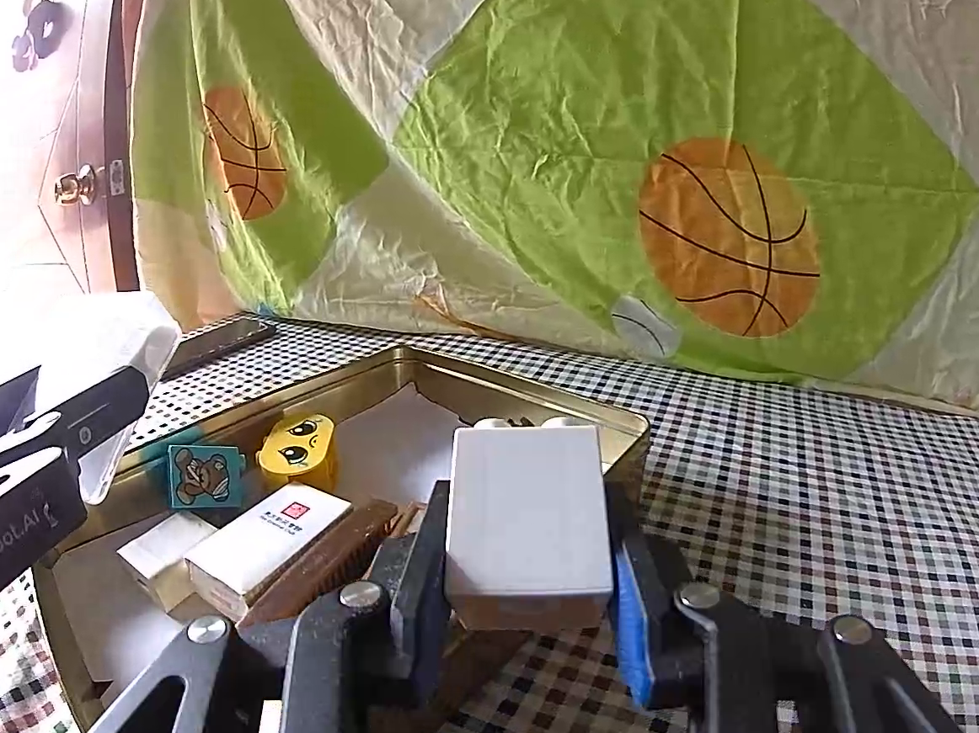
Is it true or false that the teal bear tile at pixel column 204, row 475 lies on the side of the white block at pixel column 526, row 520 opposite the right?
true
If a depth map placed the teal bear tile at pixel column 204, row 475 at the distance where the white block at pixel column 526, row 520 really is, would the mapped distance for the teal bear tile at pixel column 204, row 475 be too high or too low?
too low
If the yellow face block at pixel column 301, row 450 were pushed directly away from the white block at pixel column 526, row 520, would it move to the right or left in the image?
left
